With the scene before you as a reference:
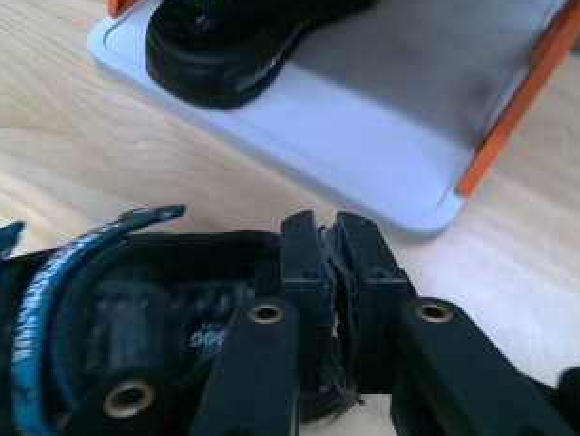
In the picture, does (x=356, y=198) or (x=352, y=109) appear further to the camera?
(x=352, y=109)

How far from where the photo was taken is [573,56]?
26.5 cm

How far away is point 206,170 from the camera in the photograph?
224mm

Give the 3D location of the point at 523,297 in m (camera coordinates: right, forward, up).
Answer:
(0.112, 0.196, -0.038)

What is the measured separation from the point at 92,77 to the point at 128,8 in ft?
0.17

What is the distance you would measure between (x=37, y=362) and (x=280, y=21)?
198mm

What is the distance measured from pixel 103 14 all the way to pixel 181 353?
0.25m

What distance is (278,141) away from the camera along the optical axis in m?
0.22

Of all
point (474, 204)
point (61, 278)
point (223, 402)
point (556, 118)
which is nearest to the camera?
point (223, 402)

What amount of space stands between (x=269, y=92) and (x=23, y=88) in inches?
5.90

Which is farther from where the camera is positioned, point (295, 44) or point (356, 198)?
point (295, 44)

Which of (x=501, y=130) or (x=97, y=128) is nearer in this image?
(x=501, y=130)

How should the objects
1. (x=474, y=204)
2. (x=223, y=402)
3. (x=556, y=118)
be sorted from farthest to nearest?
(x=556, y=118) → (x=474, y=204) → (x=223, y=402)

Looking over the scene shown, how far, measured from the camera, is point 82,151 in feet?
0.75

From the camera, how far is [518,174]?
0.741 feet

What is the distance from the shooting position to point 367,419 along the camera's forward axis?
173 mm

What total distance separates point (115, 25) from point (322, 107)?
143mm

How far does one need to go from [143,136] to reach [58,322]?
14.7cm

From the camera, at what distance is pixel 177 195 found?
218mm

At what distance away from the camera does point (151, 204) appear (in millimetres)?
216

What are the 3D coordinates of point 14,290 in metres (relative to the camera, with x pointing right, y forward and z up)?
(-0.094, 0.140, -0.025)

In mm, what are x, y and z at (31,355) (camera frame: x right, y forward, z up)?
(-64, 102, -34)

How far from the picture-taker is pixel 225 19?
22.0cm
